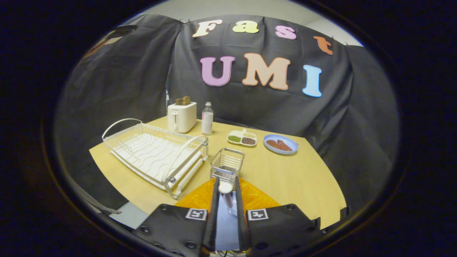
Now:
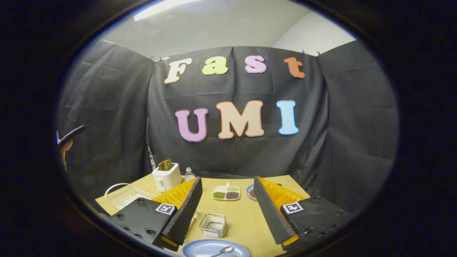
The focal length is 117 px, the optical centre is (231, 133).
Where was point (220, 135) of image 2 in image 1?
[244, 81]
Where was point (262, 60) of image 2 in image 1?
[292, 31]
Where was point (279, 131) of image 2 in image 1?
[303, 90]
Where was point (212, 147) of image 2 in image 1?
[233, 94]
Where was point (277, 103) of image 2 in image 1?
[304, 66]
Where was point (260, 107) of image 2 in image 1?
[287, 65]
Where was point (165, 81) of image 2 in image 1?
[193, 35]
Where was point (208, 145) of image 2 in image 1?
[229, 91]
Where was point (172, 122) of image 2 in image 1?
[196, 68]
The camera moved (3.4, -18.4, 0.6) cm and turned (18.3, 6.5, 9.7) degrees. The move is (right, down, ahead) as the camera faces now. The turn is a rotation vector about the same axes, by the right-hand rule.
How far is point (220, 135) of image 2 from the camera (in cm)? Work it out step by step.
Same point in image 1: (244, 81)
Lens distortion: too large to triangulate
Depth ≈ 92.9 cm
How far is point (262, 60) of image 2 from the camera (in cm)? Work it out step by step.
Same point in image 1: (292, 31)
Lens distortion: too large to triangulate
Depth ≈ 88.8 cm
